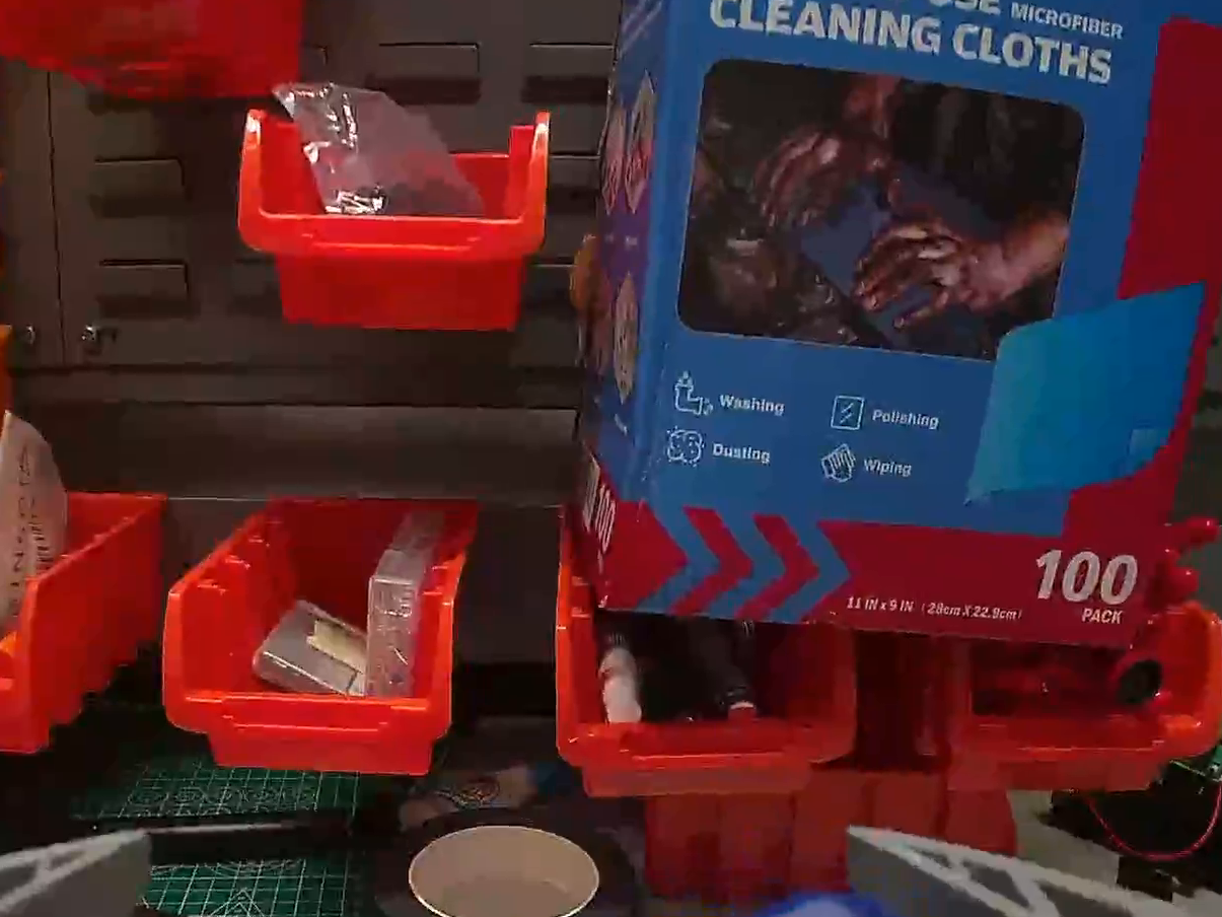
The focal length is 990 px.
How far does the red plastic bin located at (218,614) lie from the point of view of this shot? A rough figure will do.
37 centimetres
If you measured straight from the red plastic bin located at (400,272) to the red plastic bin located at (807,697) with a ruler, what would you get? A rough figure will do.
21 centimetres
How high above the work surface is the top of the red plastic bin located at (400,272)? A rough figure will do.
30 centimetres
